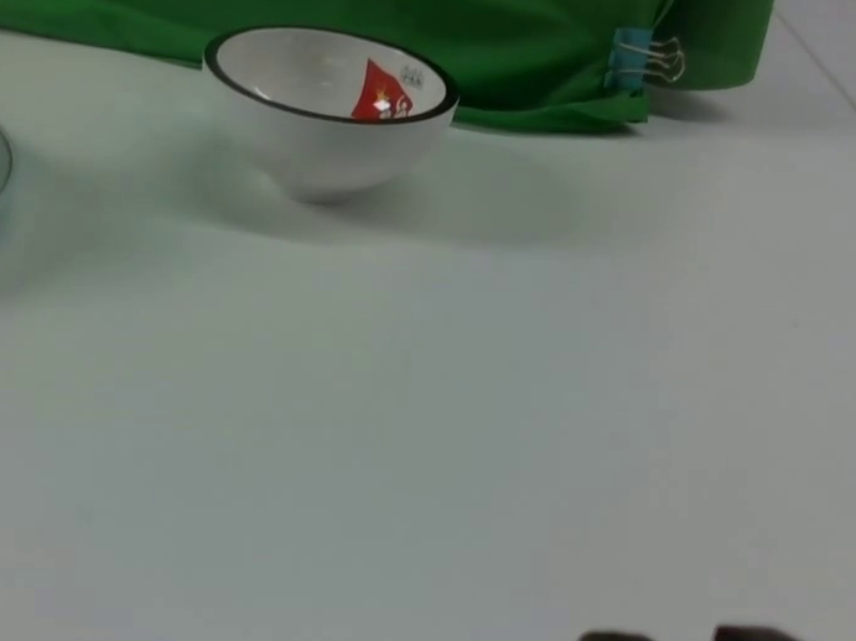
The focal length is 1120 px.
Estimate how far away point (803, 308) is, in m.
0.495
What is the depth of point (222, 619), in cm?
31.0
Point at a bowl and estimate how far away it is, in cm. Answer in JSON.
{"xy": [332, 141], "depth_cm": 46.1}
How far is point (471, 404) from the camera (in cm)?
40.6
